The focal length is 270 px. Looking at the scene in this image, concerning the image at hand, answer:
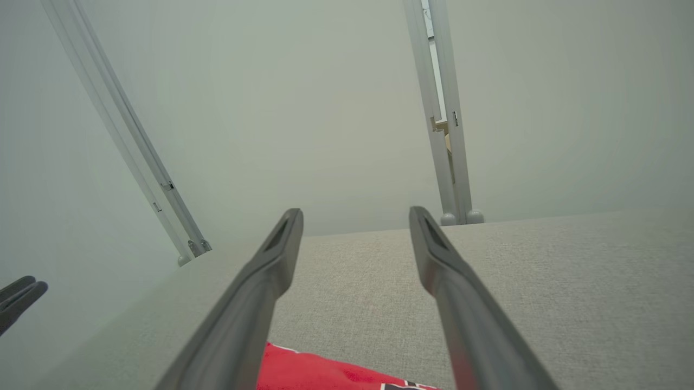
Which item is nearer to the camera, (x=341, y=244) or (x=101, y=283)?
(x=341, y=244)

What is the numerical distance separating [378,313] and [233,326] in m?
0.263

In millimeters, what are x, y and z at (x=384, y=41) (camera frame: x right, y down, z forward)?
(82, -349, 606)

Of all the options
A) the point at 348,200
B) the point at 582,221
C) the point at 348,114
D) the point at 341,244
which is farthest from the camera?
the point at 348,200

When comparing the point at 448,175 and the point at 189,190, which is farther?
the point at 189,190

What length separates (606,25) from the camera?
466 millimetres

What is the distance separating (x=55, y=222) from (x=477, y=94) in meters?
1.103

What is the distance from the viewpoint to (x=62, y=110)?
0.708 m

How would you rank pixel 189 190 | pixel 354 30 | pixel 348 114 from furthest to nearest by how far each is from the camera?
1. pixel 189 190
2. pixel 348 114
3. pixel 354 30

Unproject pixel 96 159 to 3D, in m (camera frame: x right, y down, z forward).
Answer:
(-0.761, -0.106, 0.775)

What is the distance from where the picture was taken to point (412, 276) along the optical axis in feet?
1.116

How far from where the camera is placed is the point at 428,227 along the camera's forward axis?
0.097m

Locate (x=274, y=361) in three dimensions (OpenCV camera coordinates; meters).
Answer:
(-0.065, 0.148, 0.234)

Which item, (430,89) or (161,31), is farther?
(161,31)

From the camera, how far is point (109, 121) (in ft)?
2.751

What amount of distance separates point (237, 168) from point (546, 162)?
34.71 inches

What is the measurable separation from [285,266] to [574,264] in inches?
13.42

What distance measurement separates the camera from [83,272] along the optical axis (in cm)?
70.7

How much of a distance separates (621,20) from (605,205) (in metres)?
0.376

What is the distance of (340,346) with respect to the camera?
274 mm

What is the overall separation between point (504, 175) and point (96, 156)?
114.8 cm

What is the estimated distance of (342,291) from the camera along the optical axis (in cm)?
35.1

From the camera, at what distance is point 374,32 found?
0.604 metres
